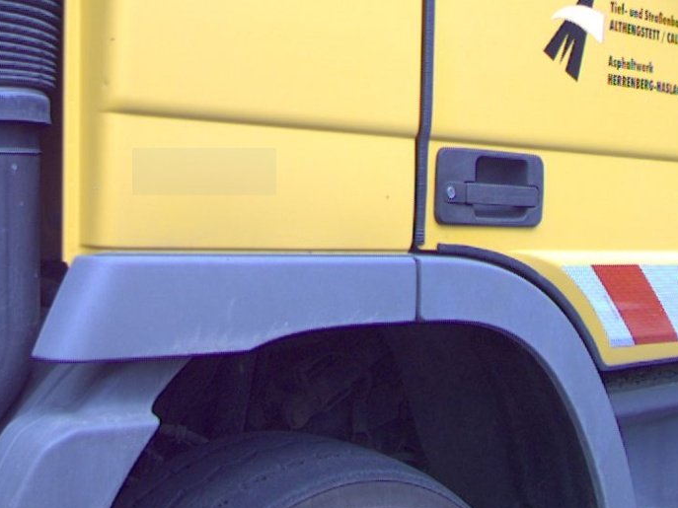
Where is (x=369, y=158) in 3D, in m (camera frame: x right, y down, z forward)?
(0.04, -0.12, 1.29)

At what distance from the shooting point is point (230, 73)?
1490 millimetres

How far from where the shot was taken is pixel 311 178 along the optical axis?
1.45 m

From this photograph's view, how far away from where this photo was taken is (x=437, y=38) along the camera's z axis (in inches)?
52.5

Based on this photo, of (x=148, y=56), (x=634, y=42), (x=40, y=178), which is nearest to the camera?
(x=40, y=178)

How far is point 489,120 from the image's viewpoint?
144 centimetres

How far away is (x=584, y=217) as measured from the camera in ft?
5.37

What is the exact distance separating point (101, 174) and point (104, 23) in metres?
0.23

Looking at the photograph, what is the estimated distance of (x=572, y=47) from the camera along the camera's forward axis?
1.59 metres

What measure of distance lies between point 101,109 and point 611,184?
939 millimetres

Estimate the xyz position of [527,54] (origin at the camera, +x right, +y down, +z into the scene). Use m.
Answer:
(0.28, -0.29, 1.51)

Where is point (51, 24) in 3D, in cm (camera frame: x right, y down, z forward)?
(-42, -33, 139)

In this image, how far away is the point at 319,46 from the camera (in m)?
1.52

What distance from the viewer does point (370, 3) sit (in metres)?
1.54

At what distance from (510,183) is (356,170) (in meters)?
0.54

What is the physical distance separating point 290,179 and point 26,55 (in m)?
0.43

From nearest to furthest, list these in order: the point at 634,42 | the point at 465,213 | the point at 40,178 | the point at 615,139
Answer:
the point at 40,178, the point at 465,213, the point at 615,139, the point at 634,42

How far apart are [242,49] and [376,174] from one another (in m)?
0.36

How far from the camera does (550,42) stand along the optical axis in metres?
1.67

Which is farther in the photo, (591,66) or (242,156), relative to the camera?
(591,66)

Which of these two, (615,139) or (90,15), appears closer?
(90,15)

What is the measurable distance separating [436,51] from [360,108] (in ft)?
0.82

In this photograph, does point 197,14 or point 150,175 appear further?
point 197,14
